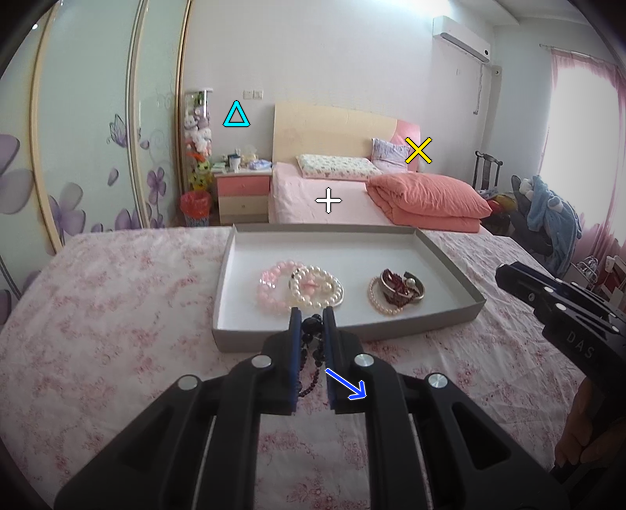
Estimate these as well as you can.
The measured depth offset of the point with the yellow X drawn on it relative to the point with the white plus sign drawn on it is 0.72m.
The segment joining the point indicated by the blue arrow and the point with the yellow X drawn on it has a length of 2.61m.
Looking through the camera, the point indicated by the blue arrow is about 0.07m away.
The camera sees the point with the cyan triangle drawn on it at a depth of 1.78m.
